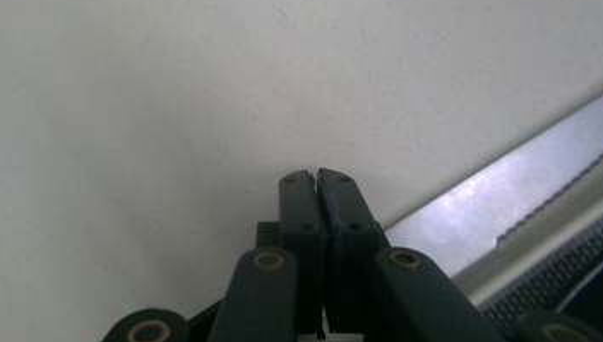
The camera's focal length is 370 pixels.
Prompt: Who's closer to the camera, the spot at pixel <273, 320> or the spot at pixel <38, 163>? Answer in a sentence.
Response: The spot at pixel <273, 320> is the nearer one.

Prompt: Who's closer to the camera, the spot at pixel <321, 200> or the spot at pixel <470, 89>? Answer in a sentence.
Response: The spot at pixel <321, 200> is the nearer one.

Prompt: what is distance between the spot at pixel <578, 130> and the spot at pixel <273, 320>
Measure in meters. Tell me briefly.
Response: Roughly 0.103 m.

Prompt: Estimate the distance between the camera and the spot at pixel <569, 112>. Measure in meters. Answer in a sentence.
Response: It's 0.110 m away.

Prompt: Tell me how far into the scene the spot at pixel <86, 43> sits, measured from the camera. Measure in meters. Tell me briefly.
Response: Around 0.126 m.

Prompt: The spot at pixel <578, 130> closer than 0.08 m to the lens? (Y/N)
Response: N

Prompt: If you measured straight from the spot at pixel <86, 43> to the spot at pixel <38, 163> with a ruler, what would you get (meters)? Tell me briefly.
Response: About 0.045 m apart.

